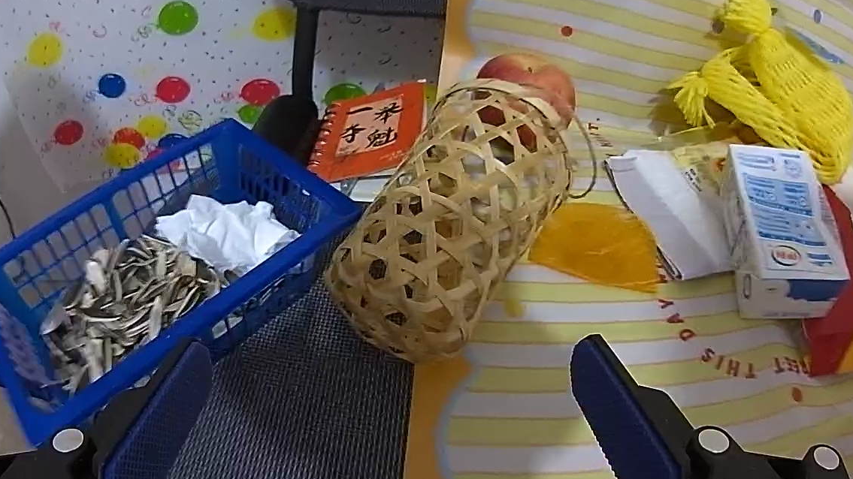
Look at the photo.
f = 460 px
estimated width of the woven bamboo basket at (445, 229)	0.068 m
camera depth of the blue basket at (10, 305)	0.169 m
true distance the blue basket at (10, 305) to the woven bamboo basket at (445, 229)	0.213 m
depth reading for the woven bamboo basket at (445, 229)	0.183 m
